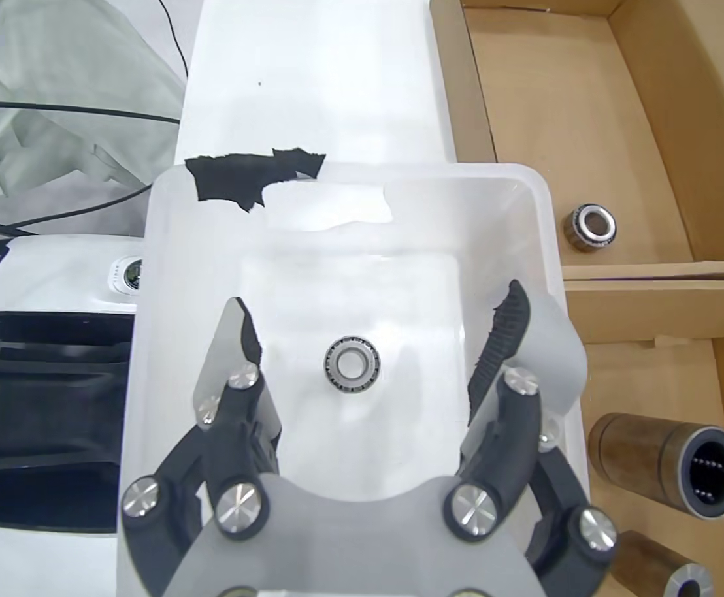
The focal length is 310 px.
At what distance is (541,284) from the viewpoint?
144 mm

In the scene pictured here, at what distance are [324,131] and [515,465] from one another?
0.911 ft

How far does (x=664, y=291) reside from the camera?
0.553 feet

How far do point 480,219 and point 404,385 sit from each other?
0.12 meters

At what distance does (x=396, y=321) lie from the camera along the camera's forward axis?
0.23 meters

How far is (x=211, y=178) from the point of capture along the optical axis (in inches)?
6.07

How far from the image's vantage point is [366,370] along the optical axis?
0.21 metres

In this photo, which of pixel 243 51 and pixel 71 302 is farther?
pixel 71 302

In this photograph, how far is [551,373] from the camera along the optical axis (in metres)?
0.08

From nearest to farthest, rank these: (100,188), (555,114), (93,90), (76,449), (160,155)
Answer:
(555,114) → (93,90) → (160,155) → (76,449) → (100,188)

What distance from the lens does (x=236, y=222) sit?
7.46 inches

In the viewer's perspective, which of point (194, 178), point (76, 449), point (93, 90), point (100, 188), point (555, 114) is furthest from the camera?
point (100, 188)

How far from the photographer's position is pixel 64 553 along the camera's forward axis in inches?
14.94

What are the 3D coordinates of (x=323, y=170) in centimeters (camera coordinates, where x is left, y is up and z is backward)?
(1.9, 6.3, -15.2)

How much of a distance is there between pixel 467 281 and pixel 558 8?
0.32m

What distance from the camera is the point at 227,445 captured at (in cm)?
7.3

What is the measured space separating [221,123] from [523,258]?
0.877 ft

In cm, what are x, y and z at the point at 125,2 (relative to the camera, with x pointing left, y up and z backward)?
(80.8, 100.2, -96.2)

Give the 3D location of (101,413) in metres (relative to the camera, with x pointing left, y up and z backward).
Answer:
(0.415, -0.182, -0.493)

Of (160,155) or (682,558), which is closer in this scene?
(682,558)

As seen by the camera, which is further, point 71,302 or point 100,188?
point 100,188

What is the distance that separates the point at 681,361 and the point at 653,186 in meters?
0.15

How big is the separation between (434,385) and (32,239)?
2.174ft
